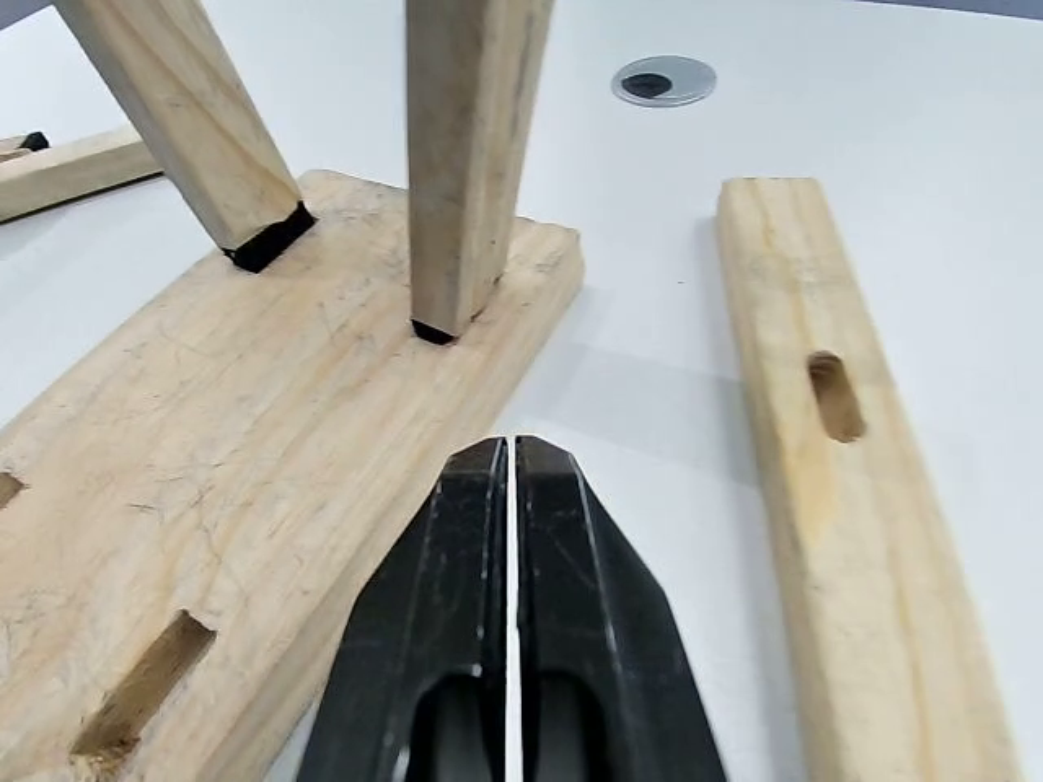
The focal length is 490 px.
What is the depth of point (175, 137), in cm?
16.1
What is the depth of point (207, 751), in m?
0.105
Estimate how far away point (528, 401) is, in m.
0.184
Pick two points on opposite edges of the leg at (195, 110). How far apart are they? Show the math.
Actual size ≈ 3.7 cm
Edges: (147, 142), (240, 82)
Apparent size = √((240 − 147)² + (142 − 82)²) = 111 px
